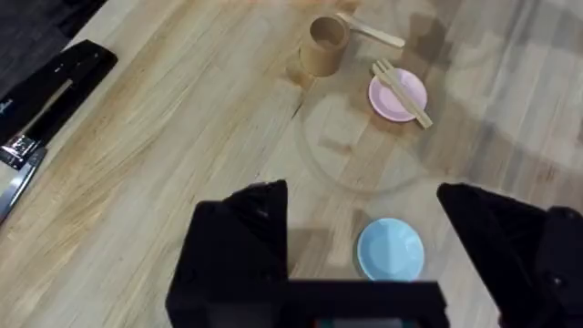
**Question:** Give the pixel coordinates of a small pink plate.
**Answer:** (388, 102)

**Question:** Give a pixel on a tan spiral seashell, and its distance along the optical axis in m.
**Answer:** The camera can't see the tan spiral seashell from here.

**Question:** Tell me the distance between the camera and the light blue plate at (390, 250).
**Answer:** 0.40 m from the camera.

